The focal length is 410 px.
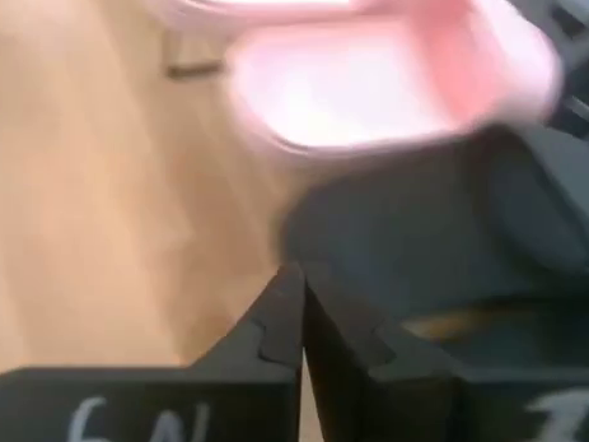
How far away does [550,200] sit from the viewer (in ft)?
0.683

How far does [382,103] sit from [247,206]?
0.179 m

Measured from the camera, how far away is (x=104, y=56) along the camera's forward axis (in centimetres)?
37.6

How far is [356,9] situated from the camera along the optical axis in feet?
0.825

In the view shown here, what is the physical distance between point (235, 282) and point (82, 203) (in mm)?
141

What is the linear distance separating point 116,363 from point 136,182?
5.78 inches

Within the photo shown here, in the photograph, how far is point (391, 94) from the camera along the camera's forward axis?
23.7 cm

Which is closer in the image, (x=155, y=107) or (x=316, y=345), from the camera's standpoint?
(x=316, y=345)

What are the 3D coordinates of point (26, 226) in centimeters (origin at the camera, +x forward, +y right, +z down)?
(30.2, -20.6, 0.4)

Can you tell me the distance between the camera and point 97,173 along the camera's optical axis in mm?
337

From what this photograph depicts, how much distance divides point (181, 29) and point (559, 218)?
0.219m

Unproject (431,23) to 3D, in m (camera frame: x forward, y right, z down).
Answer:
(0.245, 0.080, -0.115)

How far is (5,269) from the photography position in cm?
28.8

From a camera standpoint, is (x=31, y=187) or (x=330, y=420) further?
(x=31, y=187)

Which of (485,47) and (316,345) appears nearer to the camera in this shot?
(316,345)

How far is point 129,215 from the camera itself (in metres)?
0.335

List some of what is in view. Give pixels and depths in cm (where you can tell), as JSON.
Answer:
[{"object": "pink slide", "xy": [370, 78], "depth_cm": 23.5}, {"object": "black slide", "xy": [458, 232]}]

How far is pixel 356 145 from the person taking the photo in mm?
218
